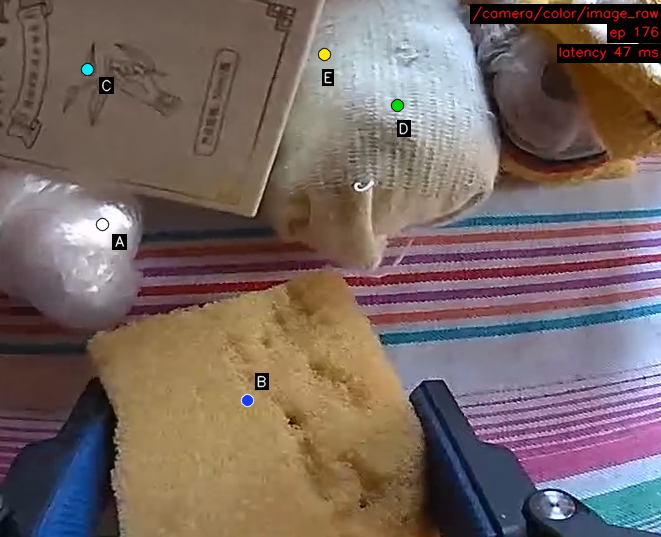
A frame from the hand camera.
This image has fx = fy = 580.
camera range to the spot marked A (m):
0.127
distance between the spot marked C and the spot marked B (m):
0.073
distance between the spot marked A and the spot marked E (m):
0.066
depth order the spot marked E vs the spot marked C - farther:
spot marked E
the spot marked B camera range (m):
0.108
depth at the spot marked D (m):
0.122
